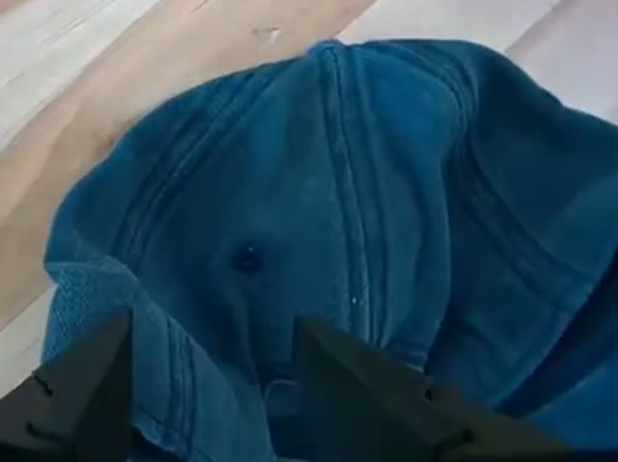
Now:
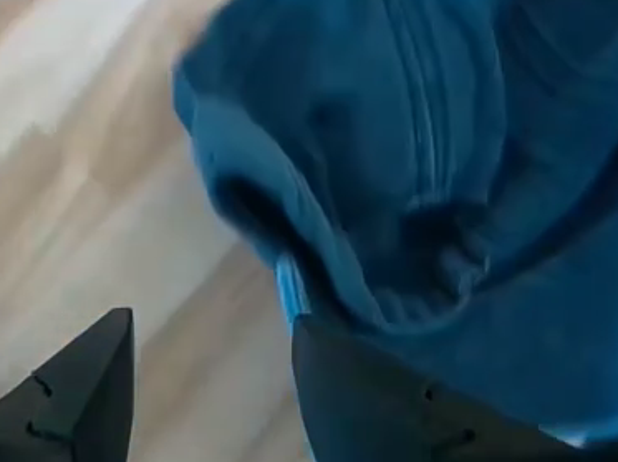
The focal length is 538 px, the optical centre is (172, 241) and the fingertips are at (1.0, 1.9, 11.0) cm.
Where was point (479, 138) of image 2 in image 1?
[419, 301]
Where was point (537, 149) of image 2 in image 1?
[480, 323]
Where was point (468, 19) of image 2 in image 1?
[418, 173]
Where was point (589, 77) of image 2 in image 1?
[543, 249]
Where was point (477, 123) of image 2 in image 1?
[419, 286]
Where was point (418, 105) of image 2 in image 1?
[356, 262]
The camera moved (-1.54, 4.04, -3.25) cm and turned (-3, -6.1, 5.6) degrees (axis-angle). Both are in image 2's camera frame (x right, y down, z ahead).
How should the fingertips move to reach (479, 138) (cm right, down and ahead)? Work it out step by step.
In image 1: (419, 301)
Lens distortion: small
Corrected for the turn = (419, 301) rotated by (3, 6.1, -5.6) degrees = (495, 247)
Parallax in y = 247 - 138 = 109 px
Pixels from centre = 247 - 241 = 6 px
Depth = (focal length * move down - pixels from centre * move ahead) / parallax = (538 * 4.04 - 6 * (-3.25)) / 109 = (2173.52 - (-19.5)) / 109 = 2193.02 / 109 = 20.1 cm
Right of the camera = (x - centre x) * depth / focal length = (479 - 172) * 20.1 / 538 = 11.5 cm
Down from the camera = (y - centre y) * depth / focal length = (138 - 241) * 20.1 / 538 = -3.8 cm
Offset = (right, down, depth) - fingertips = (11.5, -3.8, 20.1) - (1.0, 1.9, 11.0) = (10.5, -5.7, 9.1) cm
Would the fingertips close on that exact spot? no
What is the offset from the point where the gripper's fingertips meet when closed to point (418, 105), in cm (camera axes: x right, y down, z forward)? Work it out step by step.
In image 1: (356, 262)
Lens distortion: small
Corrected for the turn = (356, 262) rotated by (3, 6.1, -5.6) degrees = (422, 212)
Parallax in y = 212 - 105 = 107 px
Pixels from centre = 212 - 241 = -29 px
Depth = (focal length * move down - pixels from centre * move ahead) / parallax = (538 * 4.04 - (-29) * (-3.25)) / 107 = (2173.52 - 94.25) / 107 = 2079.27 / 107 = 19.4 cm
Right of the camera = (x - centre x) * depth / focal length = (418 - 172) * 19.4 / 538 = 8.9 cm
Down from the camera = (y - centre y) * depth / focal length = (105 - 241) * 19.4 / 538 = -4.9 cm
Offset = (right, down, depth) - fingertips = (8.9, -4.9, 19.4) - (1.0, 1.9, 11.0) = (7.9, -6.8, 8.4) cm
Would the fingertips close on that exact spot? no
